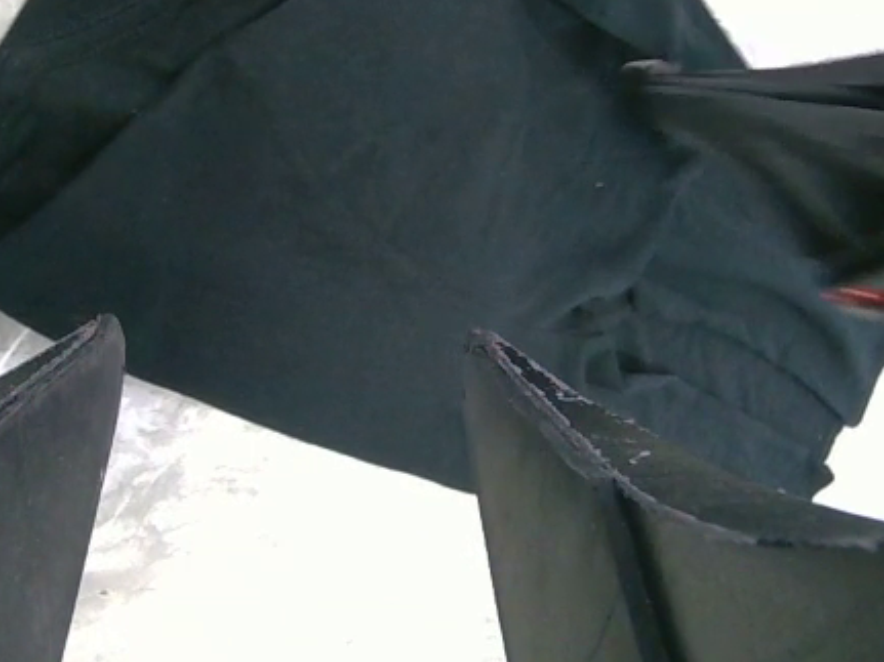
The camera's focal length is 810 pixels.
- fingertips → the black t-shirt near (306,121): 11.6 cm
